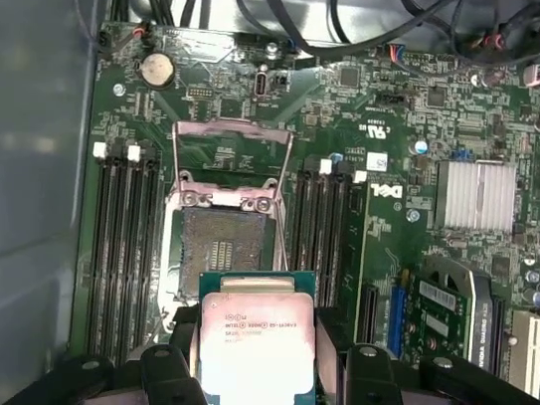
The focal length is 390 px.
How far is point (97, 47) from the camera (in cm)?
23.0
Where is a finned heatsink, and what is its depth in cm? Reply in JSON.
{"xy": [475, 194], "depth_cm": 24.7}
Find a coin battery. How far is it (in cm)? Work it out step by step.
Pixel: (156, 70)
Endpoints: (144, 56), (170, 83)
Size in the image = sqrt((170 - 144)^2 + (83 - 56)^2) = 37 px
True size: about 2.3 cm
Distance from the camera = focal length * true size / size in the image = 390 * 2.3 / 37 = 24.2 cm
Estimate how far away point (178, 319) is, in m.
0.133
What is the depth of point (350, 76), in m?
0.256
